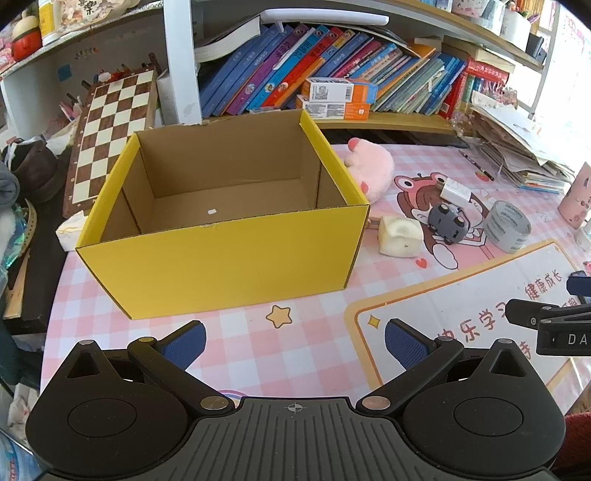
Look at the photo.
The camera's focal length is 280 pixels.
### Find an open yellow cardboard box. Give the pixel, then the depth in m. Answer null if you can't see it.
(x=221, y=262), 0.22 metres

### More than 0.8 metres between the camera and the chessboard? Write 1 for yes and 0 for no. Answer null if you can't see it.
0

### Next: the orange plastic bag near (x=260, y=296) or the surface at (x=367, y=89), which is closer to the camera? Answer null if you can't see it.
null

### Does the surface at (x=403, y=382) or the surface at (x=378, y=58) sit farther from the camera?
The surface at (x=378, y=58) sits farther back.

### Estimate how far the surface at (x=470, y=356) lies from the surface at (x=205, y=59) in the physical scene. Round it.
It comes to 0.51 metres.

